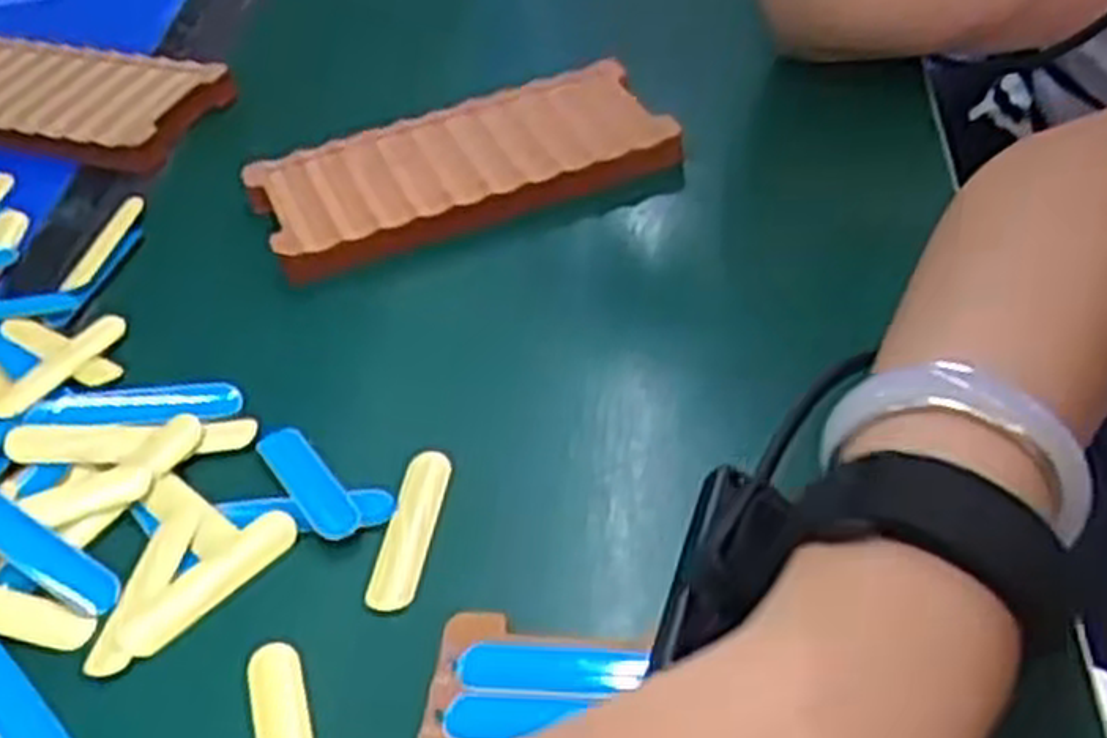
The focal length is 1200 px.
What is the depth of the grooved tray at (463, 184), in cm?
51.4
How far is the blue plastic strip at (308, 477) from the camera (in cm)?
39.5
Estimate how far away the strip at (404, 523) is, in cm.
38.2
